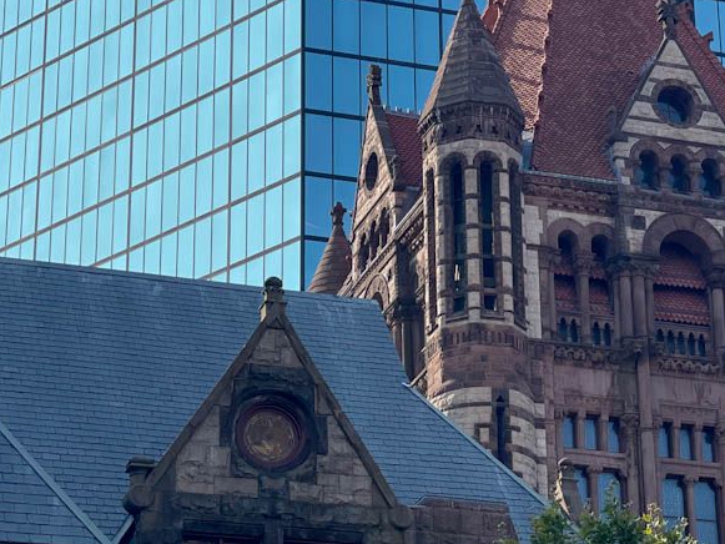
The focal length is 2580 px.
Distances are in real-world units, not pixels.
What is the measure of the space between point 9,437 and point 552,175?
35.1m

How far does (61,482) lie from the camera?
34389 mm

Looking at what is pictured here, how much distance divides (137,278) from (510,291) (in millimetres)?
26000

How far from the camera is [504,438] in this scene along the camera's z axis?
2470 inches

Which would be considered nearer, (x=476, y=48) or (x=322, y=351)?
(x=322, y=351)

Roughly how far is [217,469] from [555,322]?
32.9 meters

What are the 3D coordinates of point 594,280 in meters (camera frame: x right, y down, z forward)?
(6.06, 0.21, 67.25)

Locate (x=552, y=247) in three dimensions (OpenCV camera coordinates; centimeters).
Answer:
(492, -63, 6685)

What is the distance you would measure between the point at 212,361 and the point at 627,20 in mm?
38396

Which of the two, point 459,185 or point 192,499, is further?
point 459,185

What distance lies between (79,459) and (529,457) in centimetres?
2895

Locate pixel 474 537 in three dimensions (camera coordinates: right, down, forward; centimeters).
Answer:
(151, 357, 3481)

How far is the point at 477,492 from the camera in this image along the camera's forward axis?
36330 mm

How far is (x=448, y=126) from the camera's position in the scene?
6721 centimetres

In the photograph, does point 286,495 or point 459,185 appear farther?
point 459,185

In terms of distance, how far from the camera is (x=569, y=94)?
2791 inches

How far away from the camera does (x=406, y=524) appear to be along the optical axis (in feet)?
113

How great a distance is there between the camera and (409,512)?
113 feet

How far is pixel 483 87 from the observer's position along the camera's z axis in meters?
67.4

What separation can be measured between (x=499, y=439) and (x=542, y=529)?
29.8 metres

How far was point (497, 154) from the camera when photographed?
6661 cm
